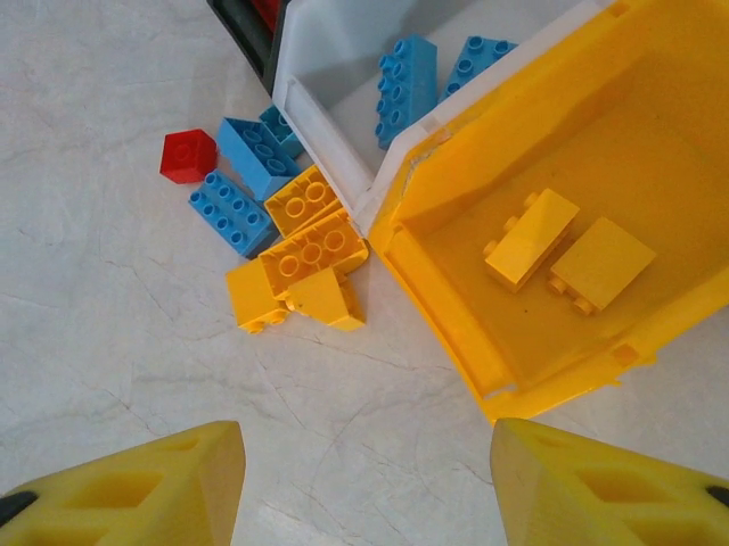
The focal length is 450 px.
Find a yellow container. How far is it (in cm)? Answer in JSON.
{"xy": [613, 122], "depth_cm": 25.0}
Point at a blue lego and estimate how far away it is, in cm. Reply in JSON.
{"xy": [408, 84], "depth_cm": 26.1}
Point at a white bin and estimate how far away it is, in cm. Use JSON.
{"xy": [335, 40], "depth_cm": 26.7}
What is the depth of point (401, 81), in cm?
26.8
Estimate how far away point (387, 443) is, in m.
0.249
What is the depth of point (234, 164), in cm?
29.5
